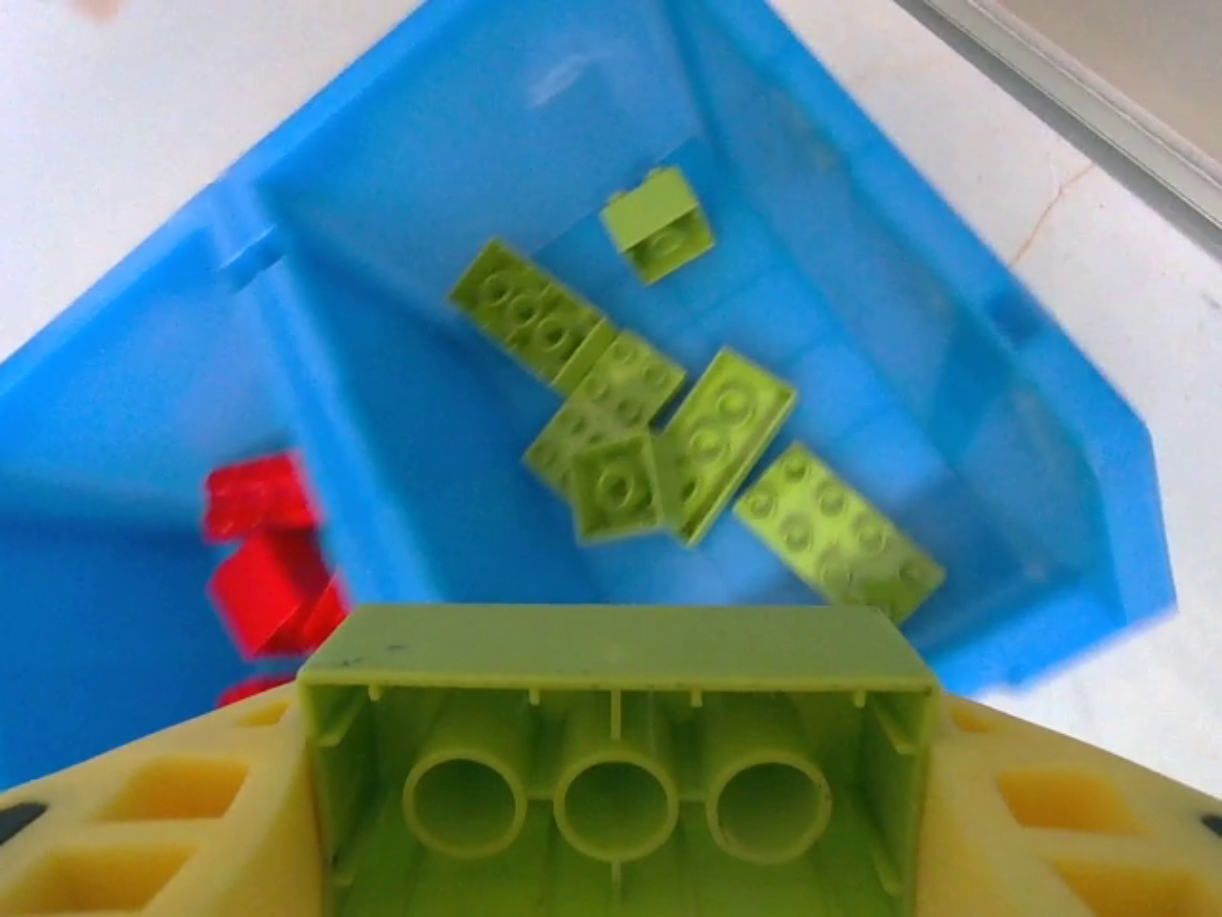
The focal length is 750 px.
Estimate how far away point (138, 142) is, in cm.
30.5
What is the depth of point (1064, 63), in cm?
27.0
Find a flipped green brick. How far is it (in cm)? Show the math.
Pixel: (510, 297)
Edge pixels: (506, 346), (558, 282)
Size in the image = sqrt((558 - 506)^2 + (346 - 282)^2) = 82 px
True size: about 3.1 cm
Depth = focal length * true size / size in the image = 750 * 3.1 / 82 = 28.4 cm
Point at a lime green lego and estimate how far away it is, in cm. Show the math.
Pixel: (524, 759)
Edge pixels: (314, 760), (927, 760)
Size in the image = 927 - 314 = 613 px
True size: about 6.3 cm
Depth = focal length * true size / size in the image = 750 * 6.3 / 613 = 7.7 cm
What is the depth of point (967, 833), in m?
0.066
